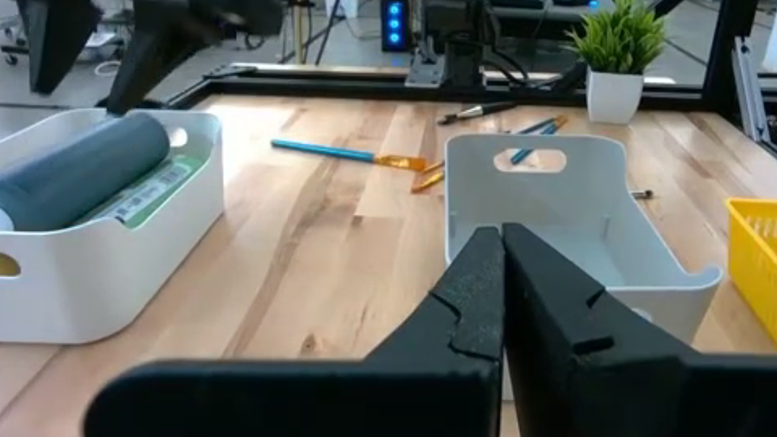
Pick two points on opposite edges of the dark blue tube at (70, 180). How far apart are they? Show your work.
Actual size ≈ 13.0 cm
Edge pixels: (4, 211), (167, 136)
Size in the image = √((167 − 4)² + (211 − 136)²) = 179 px
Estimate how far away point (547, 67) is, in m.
0.93
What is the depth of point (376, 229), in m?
0.44
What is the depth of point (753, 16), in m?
0.68
